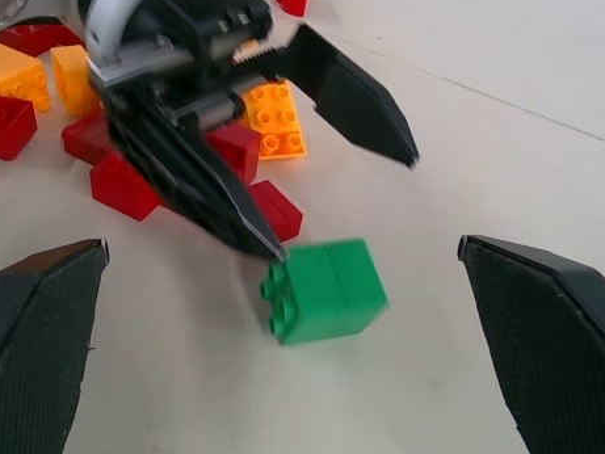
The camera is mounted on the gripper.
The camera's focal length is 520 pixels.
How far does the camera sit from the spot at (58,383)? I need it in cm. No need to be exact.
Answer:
Around 7 cm.
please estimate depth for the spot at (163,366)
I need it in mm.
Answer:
Around 200 mm.
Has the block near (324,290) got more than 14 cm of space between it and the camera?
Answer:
Yes.
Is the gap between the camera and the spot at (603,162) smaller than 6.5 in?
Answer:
No.
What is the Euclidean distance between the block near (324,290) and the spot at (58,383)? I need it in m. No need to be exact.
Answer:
Around 0.14 m.
